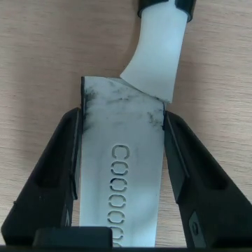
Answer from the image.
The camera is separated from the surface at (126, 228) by 122 mm.
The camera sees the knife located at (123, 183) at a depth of 125 mm.
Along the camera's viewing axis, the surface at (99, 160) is 123 mm out.
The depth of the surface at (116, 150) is 124 mm.
